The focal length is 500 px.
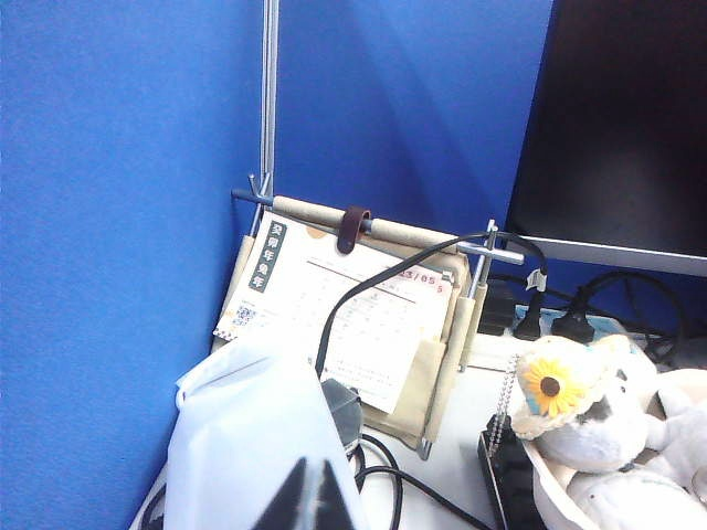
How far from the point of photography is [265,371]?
0.350 meters

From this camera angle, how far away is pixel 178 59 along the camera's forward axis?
0.298 m

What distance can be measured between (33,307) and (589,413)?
0.796ft

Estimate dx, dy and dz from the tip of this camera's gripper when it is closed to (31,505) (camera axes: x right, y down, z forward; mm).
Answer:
(-122, 57, 104)

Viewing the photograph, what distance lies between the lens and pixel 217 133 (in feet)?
1.250

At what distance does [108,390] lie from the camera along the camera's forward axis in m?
0.254

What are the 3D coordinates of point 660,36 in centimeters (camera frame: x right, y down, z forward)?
(20.7, -16.0, 35.0)

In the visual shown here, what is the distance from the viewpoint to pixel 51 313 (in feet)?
0.659

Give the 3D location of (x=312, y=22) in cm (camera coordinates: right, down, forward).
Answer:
(-5.0, -23.9, 49.3)

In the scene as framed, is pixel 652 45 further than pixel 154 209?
Yes

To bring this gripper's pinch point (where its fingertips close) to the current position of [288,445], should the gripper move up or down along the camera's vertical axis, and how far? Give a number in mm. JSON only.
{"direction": "down", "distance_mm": 60}

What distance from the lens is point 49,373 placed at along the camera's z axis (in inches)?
7.99

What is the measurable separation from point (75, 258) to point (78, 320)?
2.8cm

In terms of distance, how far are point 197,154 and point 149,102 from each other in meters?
0.076

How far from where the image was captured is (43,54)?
181 millimetres

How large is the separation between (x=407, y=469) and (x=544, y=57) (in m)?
0.311

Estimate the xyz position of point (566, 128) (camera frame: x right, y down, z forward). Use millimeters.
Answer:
(152, -103, 378)

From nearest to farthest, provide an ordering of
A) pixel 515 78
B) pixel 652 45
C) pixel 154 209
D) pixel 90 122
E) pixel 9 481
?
1. pixel 9 481
2. pixel 90 122
3. pixel 154 209
4. pixel 652 45
5. pixel 515 78

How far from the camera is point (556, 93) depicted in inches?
14.55

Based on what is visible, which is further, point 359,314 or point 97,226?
point 359,314

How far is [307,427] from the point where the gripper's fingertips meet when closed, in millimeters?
200

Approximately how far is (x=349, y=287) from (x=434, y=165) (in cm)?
21.1

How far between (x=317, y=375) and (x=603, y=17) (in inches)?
12.56

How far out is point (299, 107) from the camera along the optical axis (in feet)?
1.723

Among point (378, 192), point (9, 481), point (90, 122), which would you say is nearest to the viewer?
point (9, 481)

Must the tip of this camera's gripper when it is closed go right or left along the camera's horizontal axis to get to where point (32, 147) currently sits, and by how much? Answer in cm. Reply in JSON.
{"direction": "left", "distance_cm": 10.9}

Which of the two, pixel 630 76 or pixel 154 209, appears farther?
pixel 630 76
